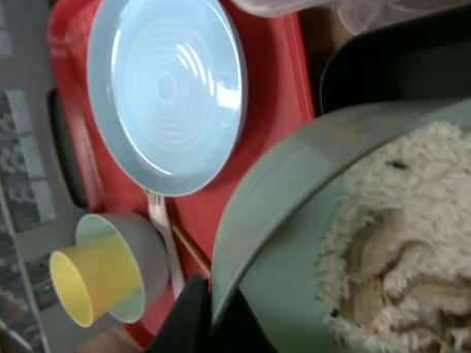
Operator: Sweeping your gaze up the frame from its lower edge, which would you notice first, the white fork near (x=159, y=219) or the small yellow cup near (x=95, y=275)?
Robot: the small yellow cup
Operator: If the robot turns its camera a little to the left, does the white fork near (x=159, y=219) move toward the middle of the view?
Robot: yes
